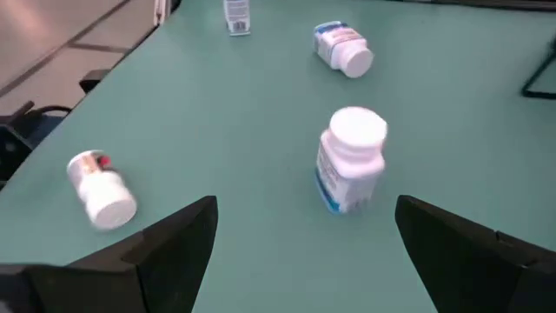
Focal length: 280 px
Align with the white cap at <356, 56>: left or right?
Pretty sure it's right.
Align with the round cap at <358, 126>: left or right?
Pretty sure it's right.
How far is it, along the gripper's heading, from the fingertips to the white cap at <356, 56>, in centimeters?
Roughly 26.3 centimeters.
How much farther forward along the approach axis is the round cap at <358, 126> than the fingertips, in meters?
About 0.091 meters, forward only.
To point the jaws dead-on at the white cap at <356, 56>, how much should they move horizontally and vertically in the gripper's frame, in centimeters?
Move the gripper 8.2 centimeters to the right and 5.1 centimeters up.
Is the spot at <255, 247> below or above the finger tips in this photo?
In the photo, the spot at <255, 247> is below the finger tips.
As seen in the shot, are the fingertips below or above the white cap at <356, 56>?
In the shot, the fingertips are below the white cap at <356, 56>.
